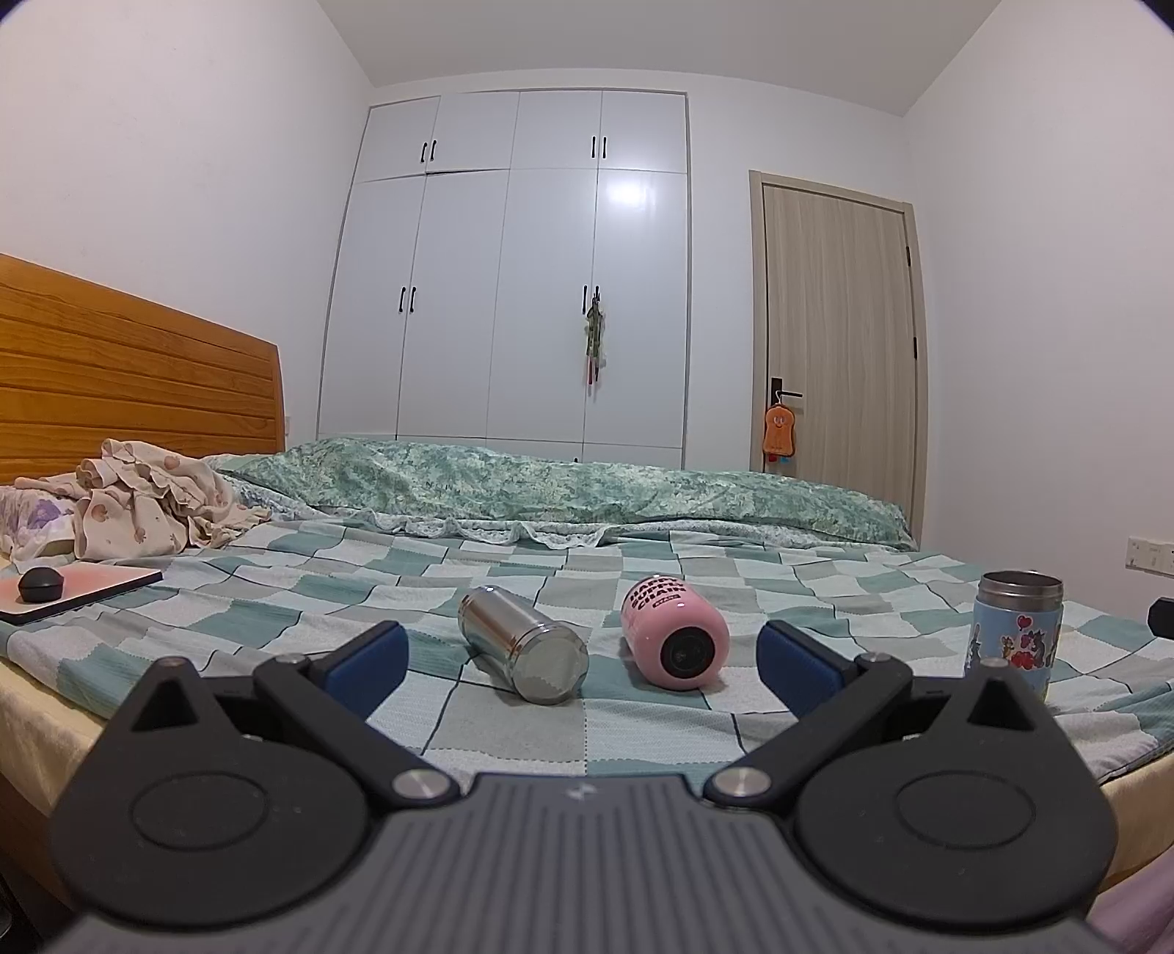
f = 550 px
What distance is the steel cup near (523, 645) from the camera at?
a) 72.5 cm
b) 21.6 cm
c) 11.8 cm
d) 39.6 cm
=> d) 39.6 cm
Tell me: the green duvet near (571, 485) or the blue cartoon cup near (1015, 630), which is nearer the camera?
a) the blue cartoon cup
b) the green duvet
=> a) the blue cartoon cup
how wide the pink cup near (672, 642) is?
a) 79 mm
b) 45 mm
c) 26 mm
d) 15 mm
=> a) 79 mm
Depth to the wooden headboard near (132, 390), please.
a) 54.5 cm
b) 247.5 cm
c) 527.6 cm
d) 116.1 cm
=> d) 116.1 cm
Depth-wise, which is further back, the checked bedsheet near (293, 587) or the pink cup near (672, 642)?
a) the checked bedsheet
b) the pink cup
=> a) the checked bedsheet
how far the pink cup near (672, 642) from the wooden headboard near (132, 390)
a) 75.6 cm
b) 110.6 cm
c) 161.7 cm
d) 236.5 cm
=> c) 161.7 cm
